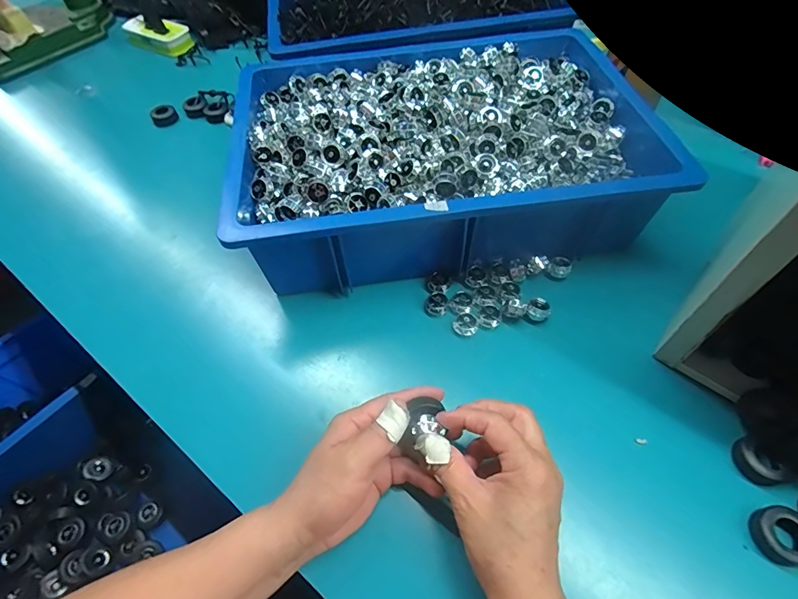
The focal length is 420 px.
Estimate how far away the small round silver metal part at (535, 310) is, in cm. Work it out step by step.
Edge pixels: (537, 297), (537, 324)
Physical size ≈ 2.7 cm
Apparent size = 324 - 297 = 27 px
Distance = focal length × physical size / apparent size = 420 × 2.7 / 27 = 42.0 cm
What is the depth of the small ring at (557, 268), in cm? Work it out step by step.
Edge pixels: (546, 268), (572, 268)
Physical size ≈ 2.8 cm
Apparent size = 572 - 546 = 26 px
Distance = focal length × physical size / apparent size = 420 × 2.8 / 26 = 45.2 cm
